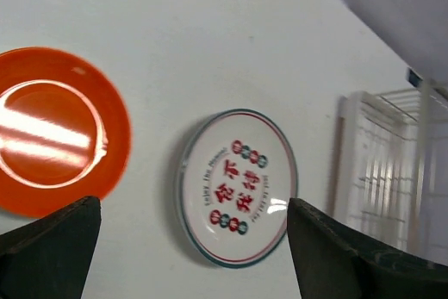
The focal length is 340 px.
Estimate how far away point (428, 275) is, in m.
0.064
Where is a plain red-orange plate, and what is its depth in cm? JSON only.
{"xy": [42, 131], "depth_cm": 31.2}
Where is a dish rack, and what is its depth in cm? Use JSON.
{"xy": [395, 189], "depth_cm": 69.3}
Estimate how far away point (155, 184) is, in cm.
38.9
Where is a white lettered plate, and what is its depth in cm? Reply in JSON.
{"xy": [238, 177], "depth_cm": 44.1}
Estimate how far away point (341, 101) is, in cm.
60.6
